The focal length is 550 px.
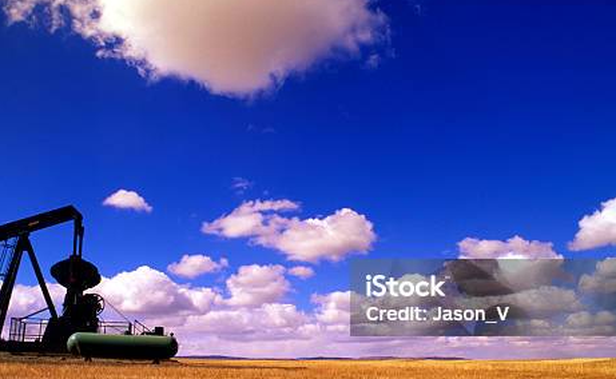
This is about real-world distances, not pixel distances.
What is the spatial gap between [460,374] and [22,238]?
36545 mm

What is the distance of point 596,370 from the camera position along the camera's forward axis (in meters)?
48.9

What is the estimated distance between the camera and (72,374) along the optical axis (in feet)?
71.4

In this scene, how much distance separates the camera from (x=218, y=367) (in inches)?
1455

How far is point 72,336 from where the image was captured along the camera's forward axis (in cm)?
3911

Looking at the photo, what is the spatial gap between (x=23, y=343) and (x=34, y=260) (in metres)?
6.95

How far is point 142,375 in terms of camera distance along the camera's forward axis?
895 inches

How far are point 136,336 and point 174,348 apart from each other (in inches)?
115

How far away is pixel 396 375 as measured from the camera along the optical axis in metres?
29.3

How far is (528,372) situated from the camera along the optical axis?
40.7 m

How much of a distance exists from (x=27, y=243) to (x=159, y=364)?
58.0 ft

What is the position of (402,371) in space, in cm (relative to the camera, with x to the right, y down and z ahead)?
(624, 1205, 3616)

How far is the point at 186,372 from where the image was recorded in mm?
27139

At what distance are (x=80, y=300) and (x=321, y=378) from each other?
28.3 meters

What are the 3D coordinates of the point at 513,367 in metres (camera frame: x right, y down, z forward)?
(20.76, 18.07, 56.10)

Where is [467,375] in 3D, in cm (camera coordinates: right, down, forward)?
(935, 1101, 3254)

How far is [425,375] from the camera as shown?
30.7 m

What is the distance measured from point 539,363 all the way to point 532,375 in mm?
41664
